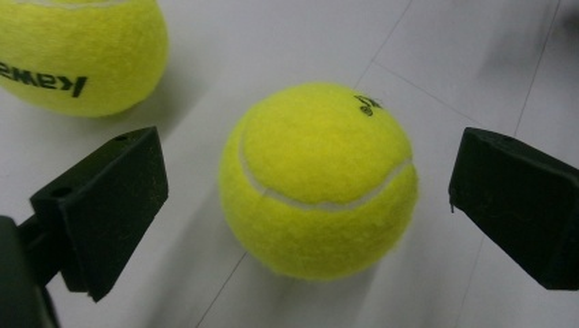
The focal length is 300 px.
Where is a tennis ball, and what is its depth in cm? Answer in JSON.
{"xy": [318, 179], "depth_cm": 7.5}
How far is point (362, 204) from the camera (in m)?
0.076
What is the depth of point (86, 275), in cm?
6.0
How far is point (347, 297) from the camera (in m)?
0.124
